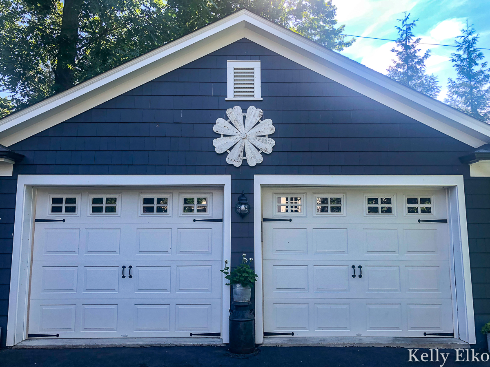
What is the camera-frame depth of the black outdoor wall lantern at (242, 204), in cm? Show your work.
Edges: (243, 190), (242, 218)
True span across the view ≈ 38.6 cm
Span in pixels = √((243 - 242)² + (218 - 190)²) = 28 px
Focal length ≈ 330 px
Distance = focal length × true span / span in pixels = 330 × 38.6 / 28 = 454.9 cm
